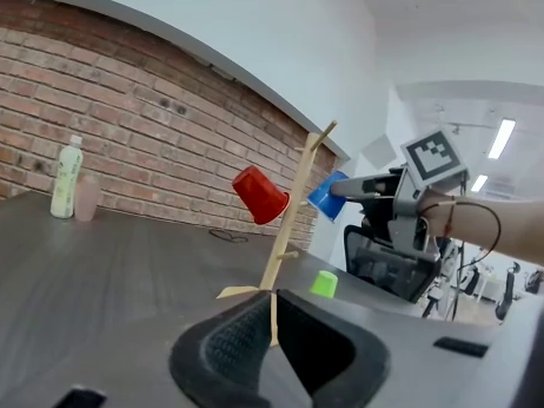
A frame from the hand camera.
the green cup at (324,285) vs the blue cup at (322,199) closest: the blue cup
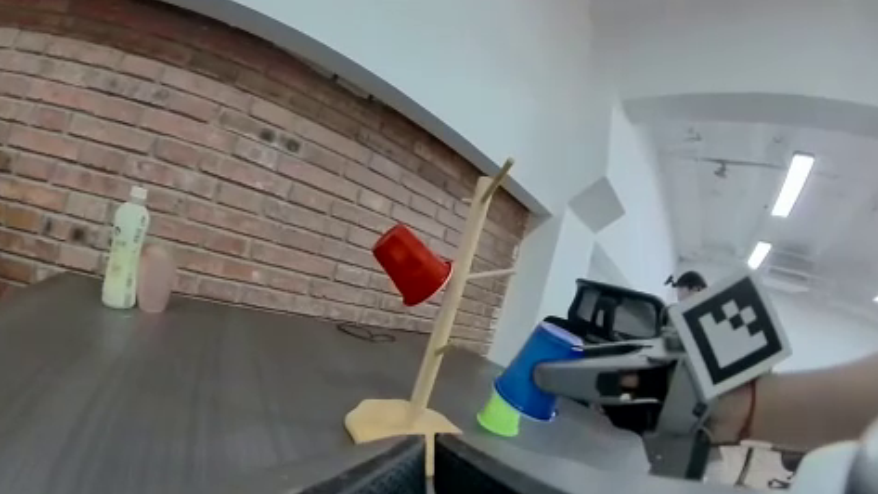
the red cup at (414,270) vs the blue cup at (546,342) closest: the blue cup
